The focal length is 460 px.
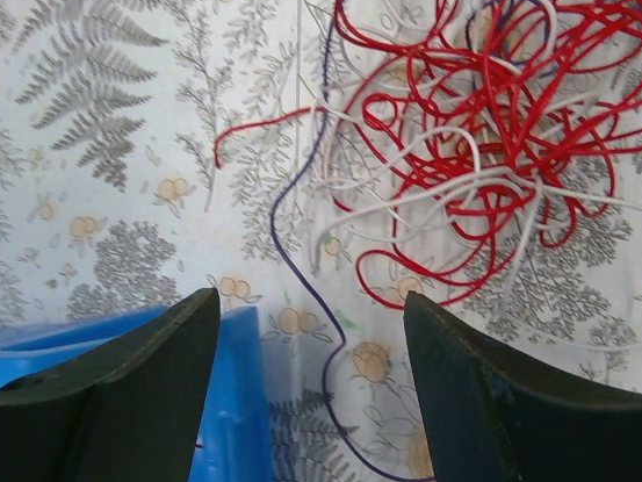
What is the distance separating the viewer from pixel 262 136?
227 mm

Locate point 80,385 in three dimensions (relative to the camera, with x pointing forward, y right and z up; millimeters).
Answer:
(71, -38, -23)

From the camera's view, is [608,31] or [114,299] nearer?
[608,31]

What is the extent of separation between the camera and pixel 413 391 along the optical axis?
0.692 feet

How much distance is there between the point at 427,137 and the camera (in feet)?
0.661

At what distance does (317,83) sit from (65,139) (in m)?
0.148

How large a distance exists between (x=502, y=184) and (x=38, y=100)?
0.833 feet

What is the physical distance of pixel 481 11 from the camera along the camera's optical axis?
0.203 metres

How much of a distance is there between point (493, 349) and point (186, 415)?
2.96 inches

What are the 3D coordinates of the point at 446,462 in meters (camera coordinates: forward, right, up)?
(0.103, 0.029, -0.051)

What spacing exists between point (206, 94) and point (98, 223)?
93 millimetres

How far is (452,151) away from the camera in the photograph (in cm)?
20.4

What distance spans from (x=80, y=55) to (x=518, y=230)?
0.248 m

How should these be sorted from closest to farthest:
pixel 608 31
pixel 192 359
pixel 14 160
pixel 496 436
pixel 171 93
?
1. pixel 496 436
2. pixel 192 359
3. pixel 608 31
4. pixel 171 93
5. pixel 14 160

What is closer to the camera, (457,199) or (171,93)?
(457,199)

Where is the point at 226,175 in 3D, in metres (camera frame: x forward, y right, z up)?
(0.232, -0.048, 0.033)

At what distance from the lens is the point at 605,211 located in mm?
193

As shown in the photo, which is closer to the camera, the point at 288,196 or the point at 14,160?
the point at 288,196

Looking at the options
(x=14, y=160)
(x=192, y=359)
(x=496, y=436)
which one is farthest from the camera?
(x=14, y=160)

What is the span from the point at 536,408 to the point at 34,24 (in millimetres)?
314

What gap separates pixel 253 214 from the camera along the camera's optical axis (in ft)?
0.751

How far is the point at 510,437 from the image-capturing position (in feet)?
0.232

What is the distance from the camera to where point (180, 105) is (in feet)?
0.780
